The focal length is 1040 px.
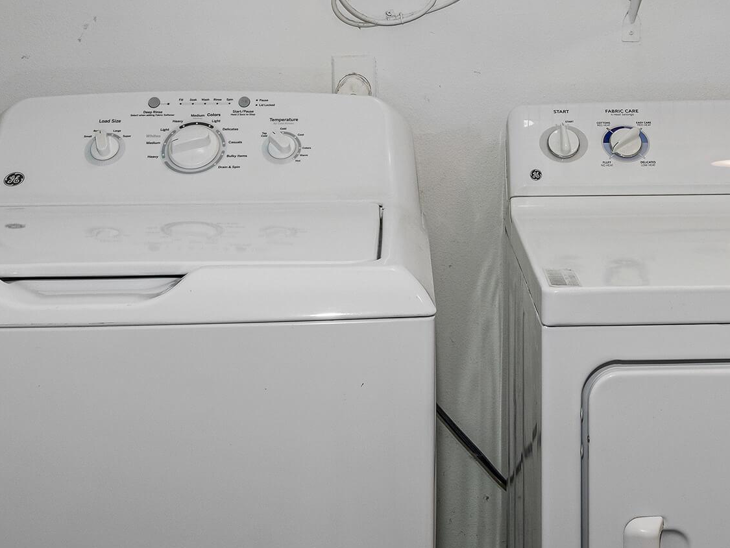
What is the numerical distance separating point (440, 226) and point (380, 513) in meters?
0.84

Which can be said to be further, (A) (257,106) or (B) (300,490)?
(A) (257,106)

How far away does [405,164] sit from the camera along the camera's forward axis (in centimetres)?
161

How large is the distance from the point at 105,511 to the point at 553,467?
0.46 metres

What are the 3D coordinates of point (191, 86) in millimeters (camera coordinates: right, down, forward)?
(-299, -326, 1848)

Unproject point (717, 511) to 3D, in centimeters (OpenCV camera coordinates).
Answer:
(36, 24, 103)

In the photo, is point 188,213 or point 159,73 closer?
point 188,213

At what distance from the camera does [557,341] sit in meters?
1.04

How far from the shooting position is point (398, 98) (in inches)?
71.2

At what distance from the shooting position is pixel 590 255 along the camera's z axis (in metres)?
1.23

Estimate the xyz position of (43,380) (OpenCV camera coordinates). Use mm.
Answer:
(-319, 107, 1070)

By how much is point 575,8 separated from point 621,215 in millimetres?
431

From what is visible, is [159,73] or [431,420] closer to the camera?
[431,420]

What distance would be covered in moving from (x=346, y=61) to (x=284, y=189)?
353mm

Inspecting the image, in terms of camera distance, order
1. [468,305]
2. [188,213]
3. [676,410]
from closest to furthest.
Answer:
[676,410] → [188,213] → [468,305]

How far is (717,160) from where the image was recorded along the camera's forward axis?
160 centimetres

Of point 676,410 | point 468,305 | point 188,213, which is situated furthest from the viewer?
point 468,305

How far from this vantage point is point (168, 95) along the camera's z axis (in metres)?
1.65

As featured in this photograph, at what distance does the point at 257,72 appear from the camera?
1.83m

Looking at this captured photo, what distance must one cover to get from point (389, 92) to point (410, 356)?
857mm

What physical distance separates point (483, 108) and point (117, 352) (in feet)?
3.09

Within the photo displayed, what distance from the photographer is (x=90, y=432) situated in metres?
1.07

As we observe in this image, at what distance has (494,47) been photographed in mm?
1795
